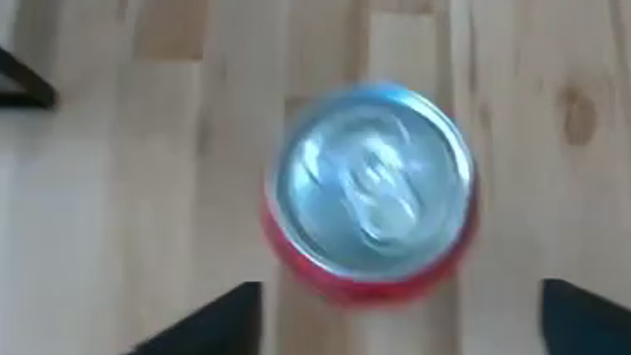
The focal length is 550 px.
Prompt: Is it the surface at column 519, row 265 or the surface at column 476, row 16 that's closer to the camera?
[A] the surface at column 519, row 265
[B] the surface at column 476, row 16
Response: A

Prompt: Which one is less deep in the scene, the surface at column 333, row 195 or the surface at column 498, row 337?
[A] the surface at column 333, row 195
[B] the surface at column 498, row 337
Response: A

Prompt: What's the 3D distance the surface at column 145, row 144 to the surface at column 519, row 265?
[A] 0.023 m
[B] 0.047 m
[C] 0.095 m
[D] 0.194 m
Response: D

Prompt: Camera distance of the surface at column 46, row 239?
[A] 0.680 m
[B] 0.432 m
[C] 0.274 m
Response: C

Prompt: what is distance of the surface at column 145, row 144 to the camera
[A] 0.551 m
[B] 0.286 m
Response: B

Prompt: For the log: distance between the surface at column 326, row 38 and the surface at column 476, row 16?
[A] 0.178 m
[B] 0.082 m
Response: B

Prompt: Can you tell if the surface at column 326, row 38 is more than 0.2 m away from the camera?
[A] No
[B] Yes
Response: B

